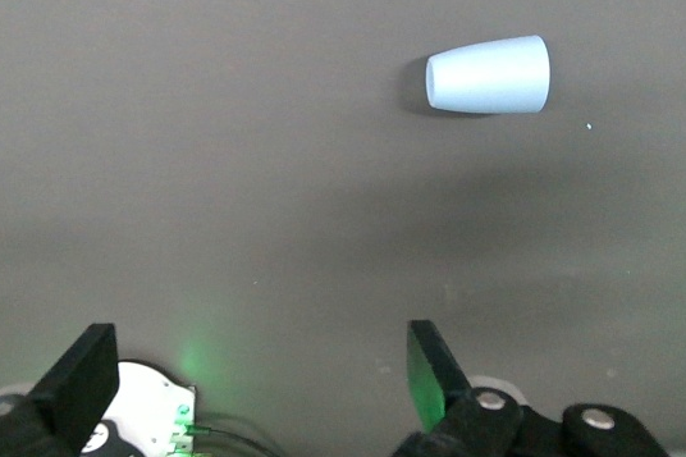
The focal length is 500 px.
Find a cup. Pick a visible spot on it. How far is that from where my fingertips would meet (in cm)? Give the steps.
Where the fingertips would meet: at (264, 354), depth ≈ 16.4 cm
Cup: at (501, 77), depth ≈ 47.9 cm
Forward = object depth - fingertip depth = 47.9 - 16.4 = 31.5 cm
Right of the fingertips ≈ 20.9 cm
Down from the fingertips ≈ -14.9 cm
Straight-line distance = sqrt(forward^2 + right^2 + down^2) = sqrt(31.5^2 + 20.9^2 + (-14.9)^2) = 40.6 cm
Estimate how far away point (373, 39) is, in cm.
53.0
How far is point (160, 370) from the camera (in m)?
0.691
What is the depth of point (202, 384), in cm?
70.2
